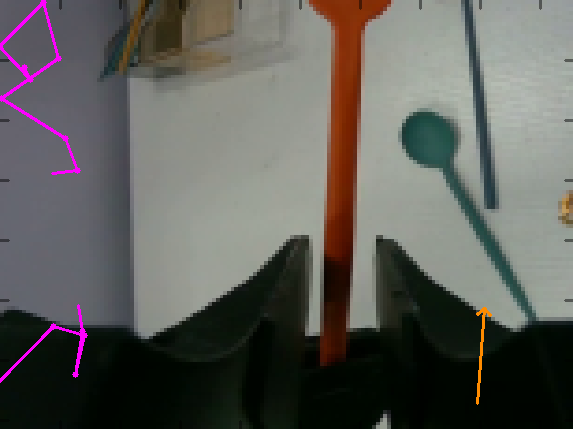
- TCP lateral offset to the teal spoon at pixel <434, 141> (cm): right: 6.8
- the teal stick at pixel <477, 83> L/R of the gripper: right
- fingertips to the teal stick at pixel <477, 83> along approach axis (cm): 20.9
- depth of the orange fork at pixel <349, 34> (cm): 12.1
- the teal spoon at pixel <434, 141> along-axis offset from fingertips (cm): 18.5
